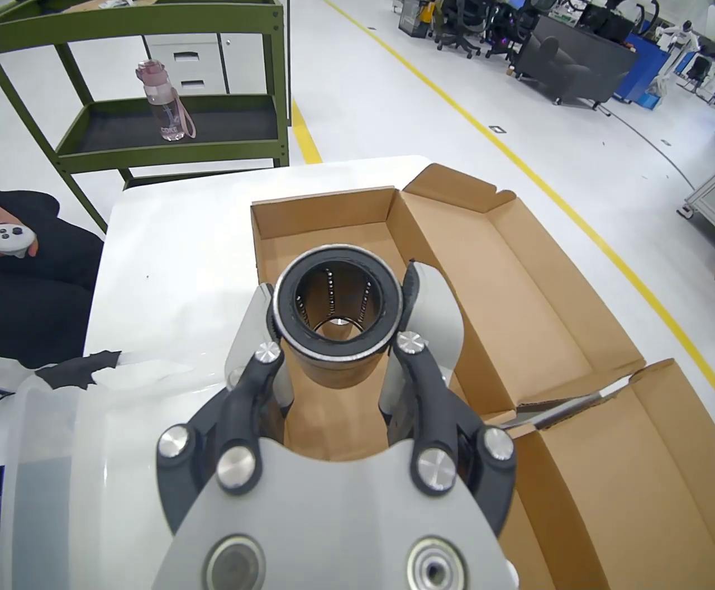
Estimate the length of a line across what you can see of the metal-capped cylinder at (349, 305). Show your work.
True size ~ 5.0 cm
Edges: (289, 345), (395, 276)
Size in pixels = sqrt((395 - 289)**2 + (345 - 276)**2) = 126 px
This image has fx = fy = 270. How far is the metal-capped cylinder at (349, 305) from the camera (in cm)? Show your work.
Distance from the camera = focal length * true size / size in pixels = 270 * 5.0 / 126 = 10.7 cm
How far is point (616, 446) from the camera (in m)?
0.240
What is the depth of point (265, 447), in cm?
6.2
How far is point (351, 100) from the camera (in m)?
1.958
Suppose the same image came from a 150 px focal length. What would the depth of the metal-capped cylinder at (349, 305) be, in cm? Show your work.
Distance from the camera = focal length * true size / size in pixels = 150 * 5.0 / 126 = 6.0 cm
